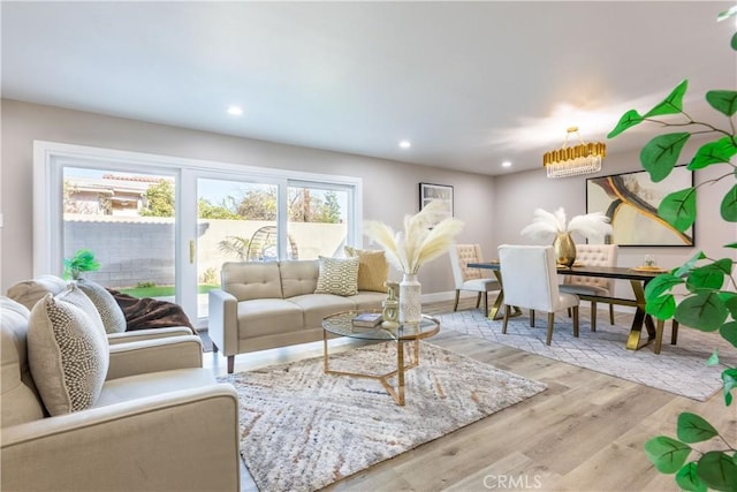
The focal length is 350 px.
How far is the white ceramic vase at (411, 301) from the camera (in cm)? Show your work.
Edges: (410, 274), (410, 323)
Actual size ≈ 34.1 cm
Size in the image = 323 - 274 = 49 px
Depth = focal length * actual size / size in the image = 350 * 34.1 / 49 = 243.6 cm
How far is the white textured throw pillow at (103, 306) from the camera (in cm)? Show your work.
Edges: (88, 280), (121, 333)
Actual size ≈ 34.9 cm
Size in the image = sqrt((121 - 88)^2 + (333 - 280)^2) = 62 px
Depth = focal length * actual size / size in the image = 350 * 34.9 / 62 = 197.0 cm
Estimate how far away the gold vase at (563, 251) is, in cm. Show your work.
Edges: (562, 232), (569, 267)
Actual size ≈ 39.5 cm
Size in the image = sqrt((569 - 562)^2 + (267 - 232)^2) = 36 px
Depth = focal length * actual size / size in the image = 350 * 39.5 / 36 = 384.0 cm
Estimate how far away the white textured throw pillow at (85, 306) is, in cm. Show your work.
Edges: (56, 295), (108, 341)
Actual size ≈ 30.0 cm
Size in the image = sqrt((108 - 56)^2 + (341 - 295)^2) = 69 px
Depth = focal length * actual size / size in the image = 350 * 30.0 / 69 = 152.2 cm
